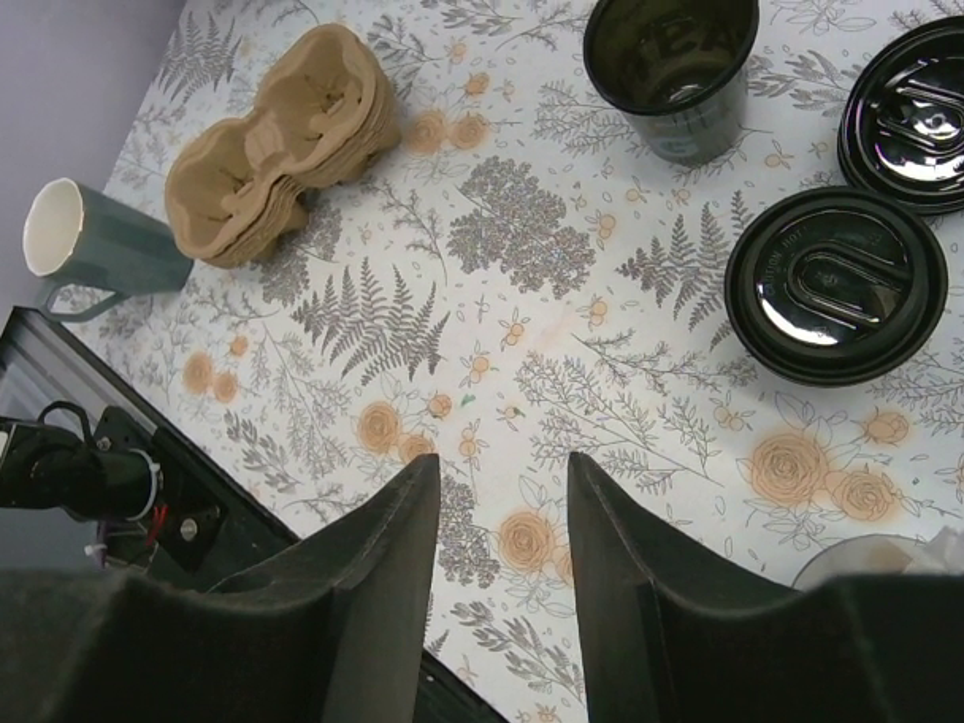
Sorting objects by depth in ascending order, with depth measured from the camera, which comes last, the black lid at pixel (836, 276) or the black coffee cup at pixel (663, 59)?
the black coffee cup
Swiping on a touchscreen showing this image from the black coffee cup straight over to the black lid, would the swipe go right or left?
right
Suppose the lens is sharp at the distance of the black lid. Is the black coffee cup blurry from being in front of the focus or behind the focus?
behind the focus
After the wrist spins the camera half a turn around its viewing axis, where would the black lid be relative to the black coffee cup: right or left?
left
